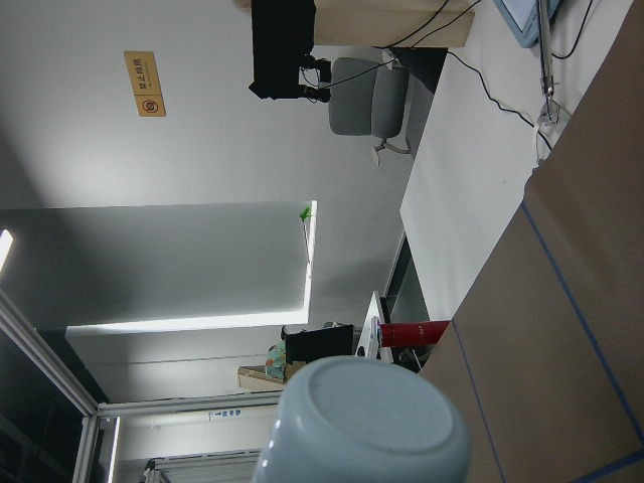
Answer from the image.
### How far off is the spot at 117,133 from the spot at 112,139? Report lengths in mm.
roughly 58 mm

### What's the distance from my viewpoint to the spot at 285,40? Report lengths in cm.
roughly 115 cm

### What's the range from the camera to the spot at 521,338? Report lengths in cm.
roughly 80 cm

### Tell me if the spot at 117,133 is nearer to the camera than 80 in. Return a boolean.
false

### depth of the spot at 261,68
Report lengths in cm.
roughly 120 cm

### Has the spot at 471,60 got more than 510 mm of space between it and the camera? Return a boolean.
true

